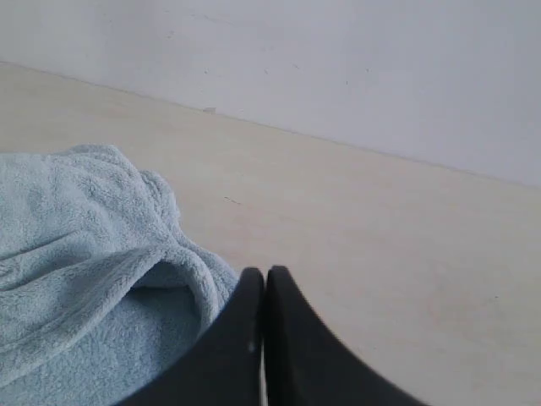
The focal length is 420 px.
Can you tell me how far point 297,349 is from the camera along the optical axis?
75mm

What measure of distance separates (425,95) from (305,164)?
0.679 feet

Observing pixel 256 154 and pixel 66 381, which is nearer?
pixel 66 381

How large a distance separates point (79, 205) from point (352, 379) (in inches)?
12.97

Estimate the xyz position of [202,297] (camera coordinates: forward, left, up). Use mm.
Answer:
(279, 45, -74)

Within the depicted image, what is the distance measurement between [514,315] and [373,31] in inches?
15.63

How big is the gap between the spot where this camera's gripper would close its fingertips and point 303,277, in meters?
0.280

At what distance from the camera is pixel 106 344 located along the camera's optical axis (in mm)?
281

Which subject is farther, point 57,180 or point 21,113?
point 21,113

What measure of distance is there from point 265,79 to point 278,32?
0.076m

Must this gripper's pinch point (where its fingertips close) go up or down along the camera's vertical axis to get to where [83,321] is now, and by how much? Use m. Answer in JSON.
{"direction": "down", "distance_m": 0.048}

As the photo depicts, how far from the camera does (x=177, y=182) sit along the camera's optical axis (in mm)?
502

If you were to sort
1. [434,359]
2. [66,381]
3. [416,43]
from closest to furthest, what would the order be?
[66,381] → [434,359] → [416,43]

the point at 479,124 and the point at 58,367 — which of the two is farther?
the point at 479,124

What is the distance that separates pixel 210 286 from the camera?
287 millimetres

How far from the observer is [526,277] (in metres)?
0.451

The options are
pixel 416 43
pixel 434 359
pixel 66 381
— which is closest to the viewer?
pixel 66 381

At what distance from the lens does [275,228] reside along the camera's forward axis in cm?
45.2

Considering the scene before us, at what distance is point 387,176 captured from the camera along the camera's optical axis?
1.992 feet

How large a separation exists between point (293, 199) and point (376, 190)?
0.416 ft

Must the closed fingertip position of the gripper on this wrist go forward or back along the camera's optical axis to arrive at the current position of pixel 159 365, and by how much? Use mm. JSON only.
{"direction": "forward", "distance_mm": 157}

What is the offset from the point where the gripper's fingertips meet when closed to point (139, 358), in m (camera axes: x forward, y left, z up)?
(0.159, 0.086, -0.082)

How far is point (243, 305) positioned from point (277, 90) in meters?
0.603

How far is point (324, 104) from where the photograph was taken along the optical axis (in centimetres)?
66.1

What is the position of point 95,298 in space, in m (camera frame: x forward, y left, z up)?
(0.256, 0.106, -0.068)

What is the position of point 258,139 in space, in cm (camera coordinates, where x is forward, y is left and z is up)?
(64.8, 1.7, 7.4)

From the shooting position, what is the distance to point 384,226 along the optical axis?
0.491m
